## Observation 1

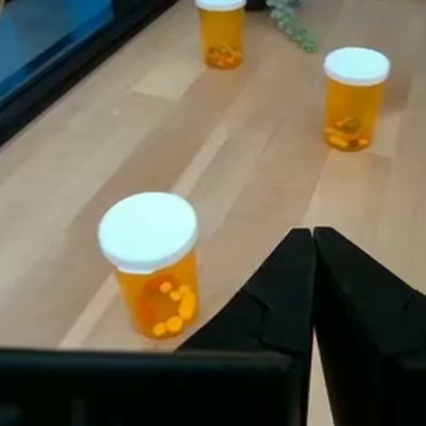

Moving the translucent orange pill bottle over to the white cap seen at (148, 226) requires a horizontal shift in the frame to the left.
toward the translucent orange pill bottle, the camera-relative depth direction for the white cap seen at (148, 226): farther
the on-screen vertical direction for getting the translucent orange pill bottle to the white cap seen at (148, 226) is down
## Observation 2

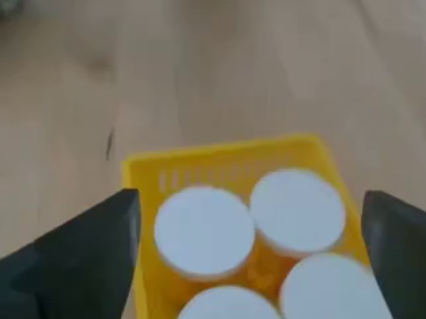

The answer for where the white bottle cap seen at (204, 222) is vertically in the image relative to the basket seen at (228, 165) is down.
